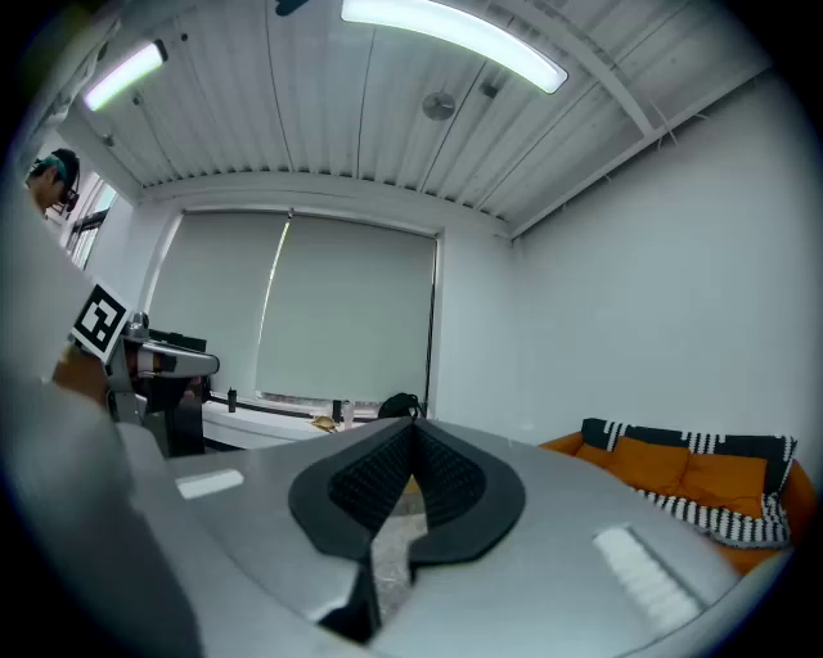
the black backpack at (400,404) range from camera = 163.7cm.
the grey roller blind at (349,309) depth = 185.5cm.
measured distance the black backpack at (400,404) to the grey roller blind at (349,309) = 102.8cm.
